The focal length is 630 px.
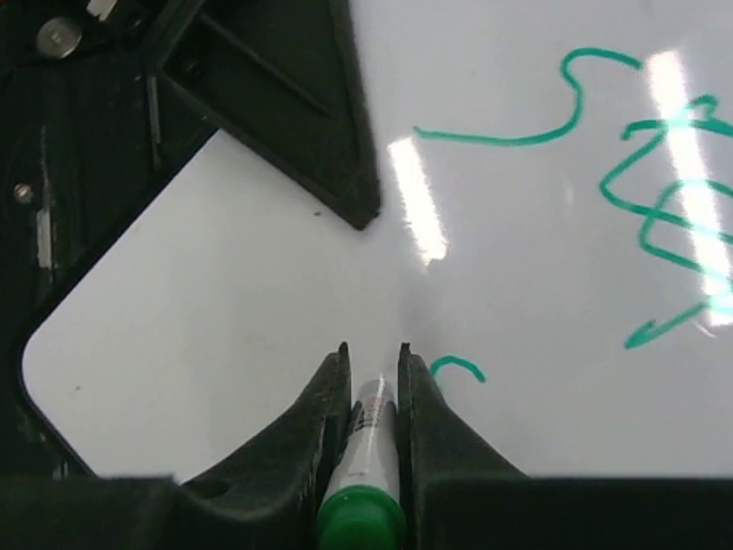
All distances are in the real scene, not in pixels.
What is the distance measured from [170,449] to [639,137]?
0.191 m

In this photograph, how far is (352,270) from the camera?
21.3 centimetres

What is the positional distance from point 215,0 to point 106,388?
140mm

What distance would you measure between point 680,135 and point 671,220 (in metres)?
0.026

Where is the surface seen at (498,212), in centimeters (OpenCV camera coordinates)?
(4.2, -2.0, 20.1)

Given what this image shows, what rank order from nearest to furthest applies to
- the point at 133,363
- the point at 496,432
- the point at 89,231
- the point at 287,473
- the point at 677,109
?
the point at 287,473, the point at 677,109, the point at 496,432, the point at 133,363, the point at 89,231

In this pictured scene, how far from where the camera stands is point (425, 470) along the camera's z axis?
0.083 m

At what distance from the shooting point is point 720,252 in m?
0.186

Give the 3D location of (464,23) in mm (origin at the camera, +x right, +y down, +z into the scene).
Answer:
(31, -79, 197)

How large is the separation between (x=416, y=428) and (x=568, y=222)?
0.119 metres

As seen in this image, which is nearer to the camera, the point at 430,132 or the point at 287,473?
the point at 287,473

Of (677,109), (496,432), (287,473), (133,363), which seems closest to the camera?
(287,473)

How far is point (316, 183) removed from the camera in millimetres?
200

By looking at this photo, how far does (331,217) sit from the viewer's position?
212 mm

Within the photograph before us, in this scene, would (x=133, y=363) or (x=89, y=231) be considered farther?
(x=89, y=231)

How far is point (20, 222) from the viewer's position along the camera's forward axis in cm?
37.7

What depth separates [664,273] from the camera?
19.1 cm

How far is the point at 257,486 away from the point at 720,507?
58mm

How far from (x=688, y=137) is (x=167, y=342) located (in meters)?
0.185

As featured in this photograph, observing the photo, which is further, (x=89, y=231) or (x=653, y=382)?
(x=89, y=231)

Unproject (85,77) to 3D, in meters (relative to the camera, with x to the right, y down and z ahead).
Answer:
(-0.172, -0.121, 0.396)

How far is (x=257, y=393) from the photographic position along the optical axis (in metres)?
0.222

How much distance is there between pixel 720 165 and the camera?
0.184 metres
